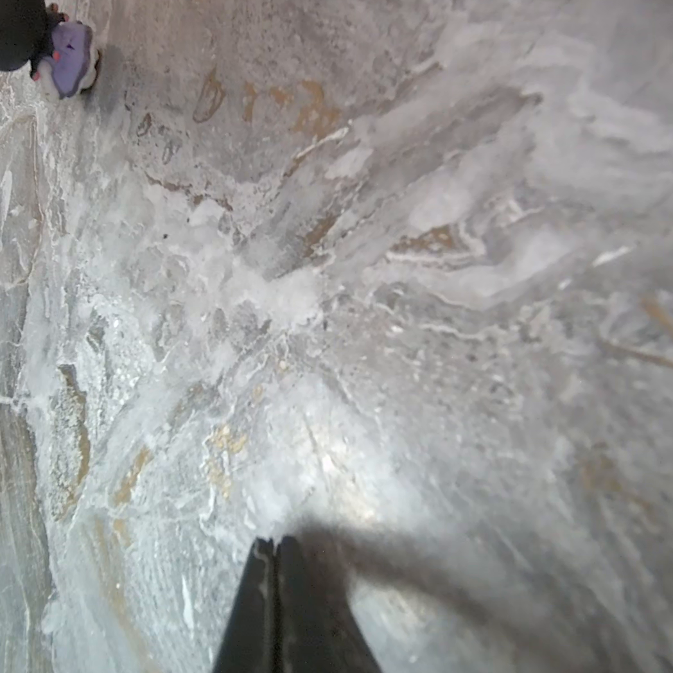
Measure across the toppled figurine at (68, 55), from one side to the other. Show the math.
True size ~ 2.5 cm
Opposite edges: (41, 47), (99, 65)
Apparent size = sqrt((99 - 41)**2 + (65 - 47)**2) = 61 px
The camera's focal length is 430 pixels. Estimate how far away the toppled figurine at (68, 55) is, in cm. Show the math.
Depth = focal length * true size / apparent size = 430 * 2.5 / 61 = 17.6 cm
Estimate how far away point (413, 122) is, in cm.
9.4
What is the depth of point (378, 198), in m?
0.096
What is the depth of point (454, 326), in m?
0.083
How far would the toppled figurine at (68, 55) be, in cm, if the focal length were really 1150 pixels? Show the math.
Depth = focal length * true size / apparent size = 1150 * 2.5 / 61 = 47.1 cm
